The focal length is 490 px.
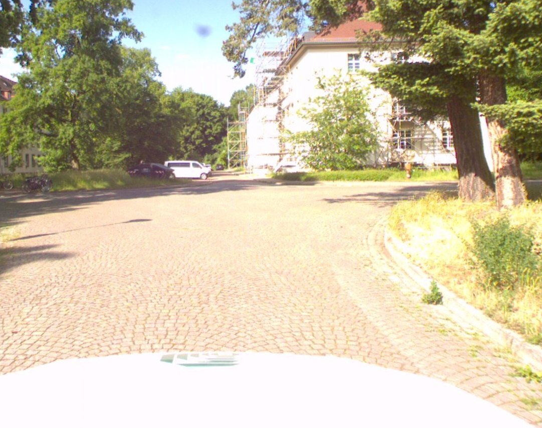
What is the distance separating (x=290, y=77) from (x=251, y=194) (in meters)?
34.6

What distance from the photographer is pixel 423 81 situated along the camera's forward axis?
10.6 metres

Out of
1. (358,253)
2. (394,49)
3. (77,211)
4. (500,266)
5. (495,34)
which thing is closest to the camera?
(500,266)

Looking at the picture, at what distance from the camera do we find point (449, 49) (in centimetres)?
960

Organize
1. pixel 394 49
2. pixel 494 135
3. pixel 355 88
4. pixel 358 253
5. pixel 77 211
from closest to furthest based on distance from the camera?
pixel 358 253, pixel 494 135, pixel 77 211, pixel 394 49, pixel 355 88

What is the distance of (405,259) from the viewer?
7.65 metres

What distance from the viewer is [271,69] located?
59.0 meters

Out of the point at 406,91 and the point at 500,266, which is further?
the point at 406,91

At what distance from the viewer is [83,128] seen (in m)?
48.5

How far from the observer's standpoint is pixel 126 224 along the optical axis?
469 inches

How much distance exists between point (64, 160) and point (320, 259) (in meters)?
59.8

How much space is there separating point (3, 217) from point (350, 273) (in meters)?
12.6

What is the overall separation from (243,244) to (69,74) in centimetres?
4508

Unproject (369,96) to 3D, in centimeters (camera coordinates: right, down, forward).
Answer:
(762, -941, 4002)

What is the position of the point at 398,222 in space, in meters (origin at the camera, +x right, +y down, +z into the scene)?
(2.66, 0.15, 11.15)

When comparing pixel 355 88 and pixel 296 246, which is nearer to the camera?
pixel 296 246

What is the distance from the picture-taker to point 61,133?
1883 inches

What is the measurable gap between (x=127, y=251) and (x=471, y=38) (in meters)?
7.29

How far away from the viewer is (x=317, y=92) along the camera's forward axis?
44.5 m

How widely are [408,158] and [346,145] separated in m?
7.30

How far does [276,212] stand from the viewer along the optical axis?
565 inches

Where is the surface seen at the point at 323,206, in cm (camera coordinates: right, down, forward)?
(159, -28, 1641)

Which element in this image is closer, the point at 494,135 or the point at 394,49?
the point at 494,135
